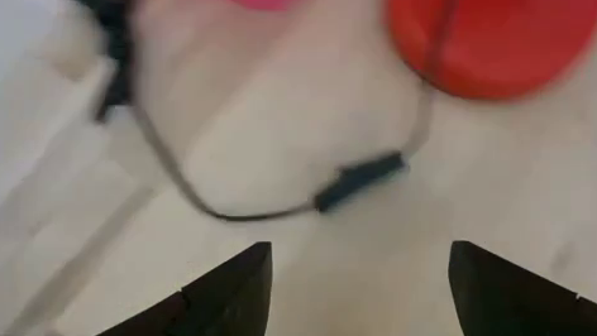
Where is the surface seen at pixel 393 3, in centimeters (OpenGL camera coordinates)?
(6.4, 11.0, -27.6)

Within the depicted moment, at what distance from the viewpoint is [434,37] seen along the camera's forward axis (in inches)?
10.49

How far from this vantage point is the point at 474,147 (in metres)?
0.271

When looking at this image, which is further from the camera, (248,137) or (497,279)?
(248,137)

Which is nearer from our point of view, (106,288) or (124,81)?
(106,288)

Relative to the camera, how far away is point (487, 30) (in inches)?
10.44

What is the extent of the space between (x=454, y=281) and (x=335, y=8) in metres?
0.249

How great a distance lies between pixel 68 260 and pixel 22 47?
15.4 centimetres

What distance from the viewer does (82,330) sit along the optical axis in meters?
0.246

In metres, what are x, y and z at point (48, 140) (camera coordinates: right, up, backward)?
(-0.165, 0.018, -0.274)

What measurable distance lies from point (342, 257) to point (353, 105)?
10.1 cm

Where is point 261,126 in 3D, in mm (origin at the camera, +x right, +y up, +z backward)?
(-25, 27, -276)

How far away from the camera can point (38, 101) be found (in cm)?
28.1

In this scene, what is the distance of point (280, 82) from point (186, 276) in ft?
0.461

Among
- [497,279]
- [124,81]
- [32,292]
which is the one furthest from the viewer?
[124,81]

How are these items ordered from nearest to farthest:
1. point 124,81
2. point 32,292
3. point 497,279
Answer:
point 497,279
point 32,292
point 124,81

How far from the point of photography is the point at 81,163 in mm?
270

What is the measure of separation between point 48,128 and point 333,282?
213 millimetres

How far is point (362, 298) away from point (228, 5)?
0.220m

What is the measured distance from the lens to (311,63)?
286mm

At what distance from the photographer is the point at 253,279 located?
3.31 inches

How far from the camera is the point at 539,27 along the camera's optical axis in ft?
0.866
